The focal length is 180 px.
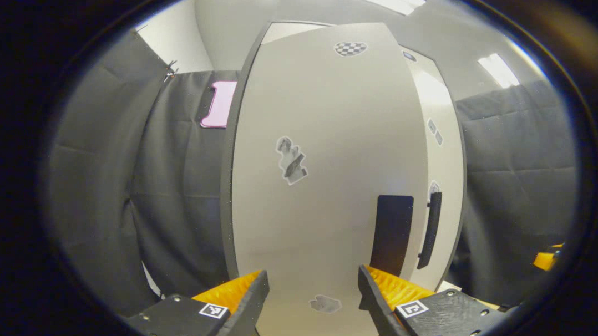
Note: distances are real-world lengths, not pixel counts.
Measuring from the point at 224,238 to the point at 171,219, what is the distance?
54.5 centimetres

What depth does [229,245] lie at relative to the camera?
0.837ft

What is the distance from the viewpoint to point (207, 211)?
65.9 centimetres

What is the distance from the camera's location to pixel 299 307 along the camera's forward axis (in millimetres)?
169

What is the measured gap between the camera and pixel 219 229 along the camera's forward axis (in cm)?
65.6

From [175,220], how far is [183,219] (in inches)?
1.81

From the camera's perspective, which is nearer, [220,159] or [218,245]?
[218,245]

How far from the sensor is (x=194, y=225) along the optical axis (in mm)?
625

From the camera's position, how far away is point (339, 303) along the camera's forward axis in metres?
0.14

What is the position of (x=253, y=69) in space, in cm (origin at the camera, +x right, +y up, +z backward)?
(-8.8, 21.5, -28.1)

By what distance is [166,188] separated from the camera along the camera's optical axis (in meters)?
0.61

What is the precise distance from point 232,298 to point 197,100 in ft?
3.17

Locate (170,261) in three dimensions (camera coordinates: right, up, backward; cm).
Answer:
(-60.2, -46.2, -54.1)

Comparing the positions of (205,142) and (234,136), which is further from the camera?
(205,142)

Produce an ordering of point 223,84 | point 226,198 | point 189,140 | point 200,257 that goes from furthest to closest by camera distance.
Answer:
point 223,84 > point 189,140 > point 200,257 > point 226,198

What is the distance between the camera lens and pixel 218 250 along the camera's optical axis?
0.63m

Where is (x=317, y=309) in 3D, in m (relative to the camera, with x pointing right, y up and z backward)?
(0.021, -0.201, -0.155)

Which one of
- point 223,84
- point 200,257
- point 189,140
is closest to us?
point 200,257

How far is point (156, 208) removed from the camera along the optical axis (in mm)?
568

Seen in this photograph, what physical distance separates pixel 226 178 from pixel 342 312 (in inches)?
10.82

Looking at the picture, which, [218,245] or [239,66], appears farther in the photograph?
[239,66]

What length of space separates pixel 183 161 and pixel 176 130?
0.614 feet

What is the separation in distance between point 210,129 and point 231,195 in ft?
2.10
